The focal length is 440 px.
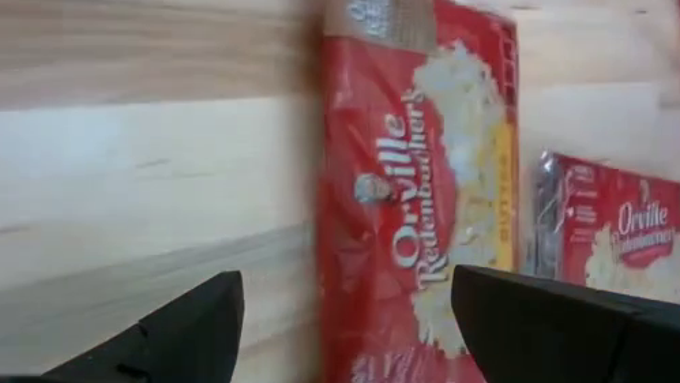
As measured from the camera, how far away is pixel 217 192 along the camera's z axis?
0.133 metres

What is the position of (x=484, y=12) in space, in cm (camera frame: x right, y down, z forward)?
(5.8, -7.2, 18.7)

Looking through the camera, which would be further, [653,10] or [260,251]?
[653,10]

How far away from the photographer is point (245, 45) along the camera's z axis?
0.466 ft

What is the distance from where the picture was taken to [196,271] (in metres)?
0.128

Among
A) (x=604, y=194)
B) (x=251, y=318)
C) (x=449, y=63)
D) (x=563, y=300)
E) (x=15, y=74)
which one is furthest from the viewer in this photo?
(x=604, y=194)

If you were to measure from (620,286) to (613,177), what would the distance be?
59 millimetres

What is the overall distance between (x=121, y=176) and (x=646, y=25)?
34.7 cm

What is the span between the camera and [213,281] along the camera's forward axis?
0.309 feet

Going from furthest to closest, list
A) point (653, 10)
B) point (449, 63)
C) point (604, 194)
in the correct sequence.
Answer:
1. point (653, 10)
2. point (604, 194)
3. point (449, 63)

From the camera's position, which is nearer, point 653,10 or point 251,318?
point 251,318

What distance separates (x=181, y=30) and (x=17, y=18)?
42 mm

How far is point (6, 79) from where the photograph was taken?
0.102 metres

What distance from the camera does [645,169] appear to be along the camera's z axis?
0.308m

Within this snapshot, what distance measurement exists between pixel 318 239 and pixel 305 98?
0.161 feet

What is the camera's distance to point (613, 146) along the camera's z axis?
285 mm

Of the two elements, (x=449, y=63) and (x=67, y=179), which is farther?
(x=449, y=63)

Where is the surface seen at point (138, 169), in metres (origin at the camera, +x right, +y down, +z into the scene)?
(-0.057, -0.006, 0.120)

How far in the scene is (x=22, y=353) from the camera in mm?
101

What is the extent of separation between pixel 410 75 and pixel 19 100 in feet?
0.389

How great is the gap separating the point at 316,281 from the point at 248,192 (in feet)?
0.131

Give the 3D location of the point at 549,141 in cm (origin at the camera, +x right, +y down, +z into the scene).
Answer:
(11.1, -2.7, 24.5)

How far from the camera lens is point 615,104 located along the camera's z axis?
0.944 ft
